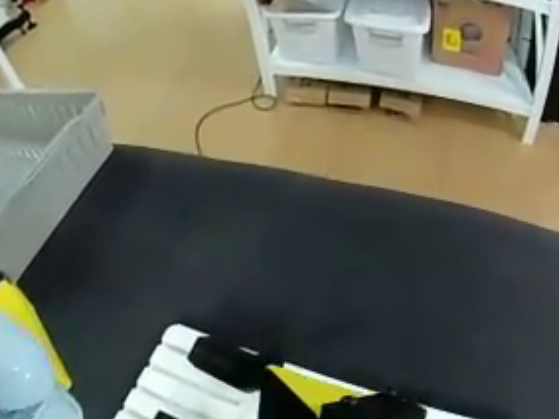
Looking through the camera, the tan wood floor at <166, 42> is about 87.4 in away.
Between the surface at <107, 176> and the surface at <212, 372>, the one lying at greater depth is the surface at <107, 176>.
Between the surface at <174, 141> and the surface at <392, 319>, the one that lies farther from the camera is the surface at <174, 141>.
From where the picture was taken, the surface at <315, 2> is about 58.5 in away.
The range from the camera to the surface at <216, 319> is 12.7 in.
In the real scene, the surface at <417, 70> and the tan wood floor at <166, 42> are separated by 57.1 in, point to point.
